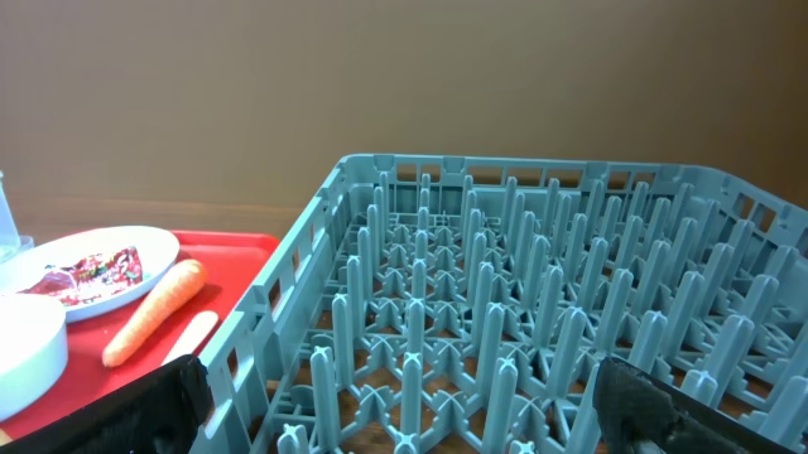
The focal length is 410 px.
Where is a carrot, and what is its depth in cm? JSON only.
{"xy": [181, 284], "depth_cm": 40.0}
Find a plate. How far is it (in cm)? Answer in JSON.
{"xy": [155, 241], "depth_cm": 49.9}
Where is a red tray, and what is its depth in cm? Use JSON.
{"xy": [234, 254], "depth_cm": 50.8}
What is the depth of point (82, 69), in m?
0.582
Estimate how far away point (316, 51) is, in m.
0.545
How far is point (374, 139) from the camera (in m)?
0.590
